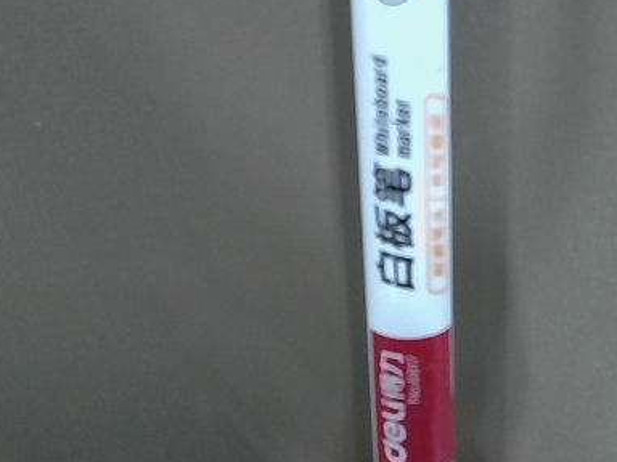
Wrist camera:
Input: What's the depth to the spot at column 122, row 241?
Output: 0.144 meters
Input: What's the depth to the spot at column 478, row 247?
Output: 0.139 meters
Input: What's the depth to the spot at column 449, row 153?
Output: 0.120 meters
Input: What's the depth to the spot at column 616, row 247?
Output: 0.136 meters
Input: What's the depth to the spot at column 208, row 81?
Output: 0.132 meters
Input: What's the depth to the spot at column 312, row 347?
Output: 0.148 meters
